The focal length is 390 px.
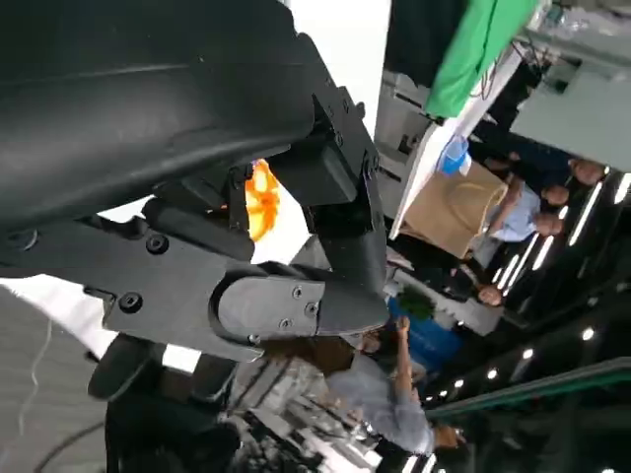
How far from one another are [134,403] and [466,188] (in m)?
1.225

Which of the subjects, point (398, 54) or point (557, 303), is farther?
point (557, 303)

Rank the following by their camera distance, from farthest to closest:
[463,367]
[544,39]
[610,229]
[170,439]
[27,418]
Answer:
[463,367], [610,229], [27,418], [544,39], [170,439]

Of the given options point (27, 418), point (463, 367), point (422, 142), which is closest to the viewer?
point (422, 142)

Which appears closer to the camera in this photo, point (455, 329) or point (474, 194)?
point (474, 194)

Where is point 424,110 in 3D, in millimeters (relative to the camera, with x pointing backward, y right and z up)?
(-864, 231, 285)

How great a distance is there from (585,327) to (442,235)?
3.440m

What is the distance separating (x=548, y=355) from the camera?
4.116 metres

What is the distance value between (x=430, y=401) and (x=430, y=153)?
18.491ft

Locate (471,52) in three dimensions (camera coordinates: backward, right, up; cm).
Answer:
(-71.8, 28.1, 34.7)

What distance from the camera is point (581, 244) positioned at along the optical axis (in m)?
4.416

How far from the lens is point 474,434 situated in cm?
421.2

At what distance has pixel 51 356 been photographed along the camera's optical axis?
1318 mm

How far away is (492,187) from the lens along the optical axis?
1.267m

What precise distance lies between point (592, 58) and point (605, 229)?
387.6 centimetres

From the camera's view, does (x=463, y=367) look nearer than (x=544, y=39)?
No

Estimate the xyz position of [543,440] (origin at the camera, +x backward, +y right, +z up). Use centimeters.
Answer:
(-325.2, 188.9, -172.9)

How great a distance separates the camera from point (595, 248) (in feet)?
14.093

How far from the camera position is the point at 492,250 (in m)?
5.243

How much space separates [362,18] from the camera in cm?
50.0

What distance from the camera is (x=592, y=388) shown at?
10.237ft

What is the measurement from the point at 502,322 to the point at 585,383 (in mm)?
2578

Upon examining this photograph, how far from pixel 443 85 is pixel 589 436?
3.267 metres
